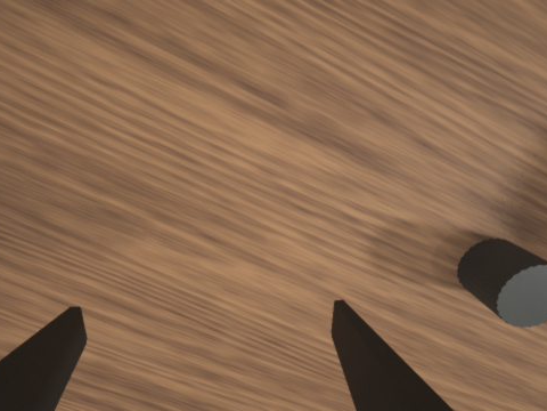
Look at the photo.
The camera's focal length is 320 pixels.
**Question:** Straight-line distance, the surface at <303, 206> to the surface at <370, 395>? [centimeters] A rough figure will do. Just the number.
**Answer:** 8

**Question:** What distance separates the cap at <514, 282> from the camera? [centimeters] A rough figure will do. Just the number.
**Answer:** 14

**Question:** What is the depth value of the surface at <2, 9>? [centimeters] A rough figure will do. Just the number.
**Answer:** 11

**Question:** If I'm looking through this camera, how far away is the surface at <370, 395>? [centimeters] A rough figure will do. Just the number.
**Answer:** 9

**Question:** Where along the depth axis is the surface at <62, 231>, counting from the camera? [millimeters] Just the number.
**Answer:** 143

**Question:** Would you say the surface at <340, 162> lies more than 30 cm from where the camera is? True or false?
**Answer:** False.

